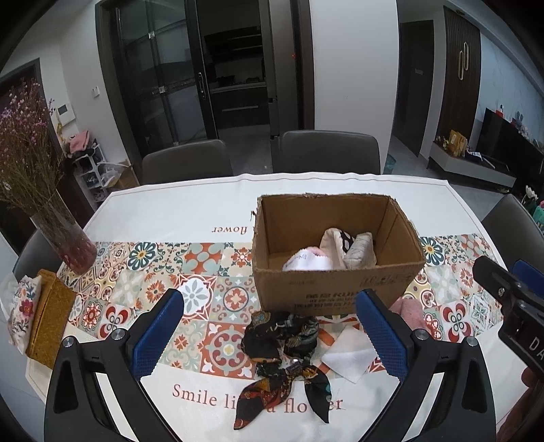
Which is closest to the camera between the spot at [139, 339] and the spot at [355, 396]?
the spot at [139, 339]

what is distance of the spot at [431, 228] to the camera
457 millimeters

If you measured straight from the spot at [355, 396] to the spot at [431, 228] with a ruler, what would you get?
471 millimeters

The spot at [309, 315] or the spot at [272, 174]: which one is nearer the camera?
the spot at [309, 315]

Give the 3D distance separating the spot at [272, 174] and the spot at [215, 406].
647 millimeters

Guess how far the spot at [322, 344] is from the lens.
306 millimeters

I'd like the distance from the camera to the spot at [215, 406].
238 millimeters

